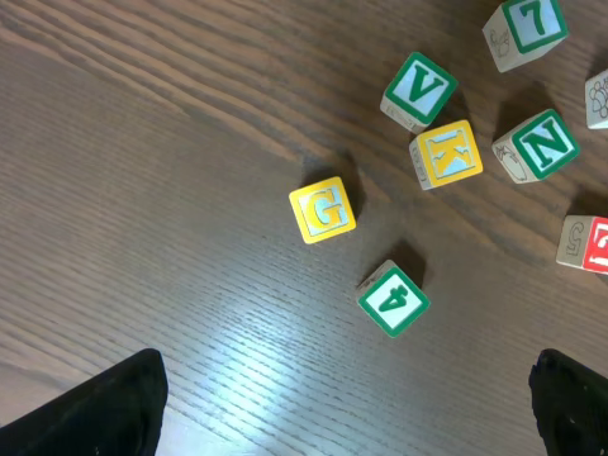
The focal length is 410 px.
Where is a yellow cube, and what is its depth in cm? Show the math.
Location: (321, 204)
Opposite edges: (296, 219), (349, 201)
Size in pixels = √((349 - 296)² + (219 - 201)²) = 56 px
Real size ≈ 3.0 cm
Distance = focal length × real size / size in pixels = 410 × 3.0 / 56 = 22.0 cm
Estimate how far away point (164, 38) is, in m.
0.251
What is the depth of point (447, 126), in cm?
22.3
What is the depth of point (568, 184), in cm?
25.5
